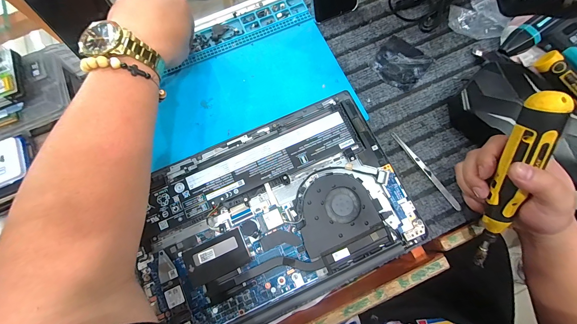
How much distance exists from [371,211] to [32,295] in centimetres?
32.2

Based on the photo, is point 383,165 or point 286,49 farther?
point 286,49

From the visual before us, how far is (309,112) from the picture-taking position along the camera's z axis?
0.375 metres

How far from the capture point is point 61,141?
0.686 feet

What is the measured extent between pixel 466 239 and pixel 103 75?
0.459 metres

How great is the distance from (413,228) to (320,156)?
0.150m

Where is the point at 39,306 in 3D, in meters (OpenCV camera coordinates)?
(-0.163, 0.095, 0.169)

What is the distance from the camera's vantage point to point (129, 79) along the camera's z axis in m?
0.245

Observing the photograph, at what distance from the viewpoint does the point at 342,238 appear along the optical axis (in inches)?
12.77

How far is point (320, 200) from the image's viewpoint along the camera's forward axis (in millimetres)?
337

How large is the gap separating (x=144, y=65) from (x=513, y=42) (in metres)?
0.500

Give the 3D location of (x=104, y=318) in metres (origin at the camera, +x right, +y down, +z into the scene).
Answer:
(-0.130, 0.111, 0.181)

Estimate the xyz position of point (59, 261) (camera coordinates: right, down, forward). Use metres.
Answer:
(-0.160, 0.070, 0.180)

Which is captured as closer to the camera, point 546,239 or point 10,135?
point 546,239

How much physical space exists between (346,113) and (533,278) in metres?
0.321

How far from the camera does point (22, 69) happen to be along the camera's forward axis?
1.105 ft

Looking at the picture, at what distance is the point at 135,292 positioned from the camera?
0.219 m

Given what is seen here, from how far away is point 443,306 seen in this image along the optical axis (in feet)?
1.626

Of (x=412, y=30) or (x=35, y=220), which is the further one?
(x=412, y=30)

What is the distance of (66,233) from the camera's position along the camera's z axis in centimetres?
18.5

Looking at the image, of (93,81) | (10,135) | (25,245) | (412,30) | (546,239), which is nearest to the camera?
(25,245)

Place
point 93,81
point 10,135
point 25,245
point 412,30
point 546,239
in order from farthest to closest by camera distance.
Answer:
point 412,30, point 10,135, point 546,239, point 93,81, point 25,245

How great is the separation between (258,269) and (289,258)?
4.0 centimetres
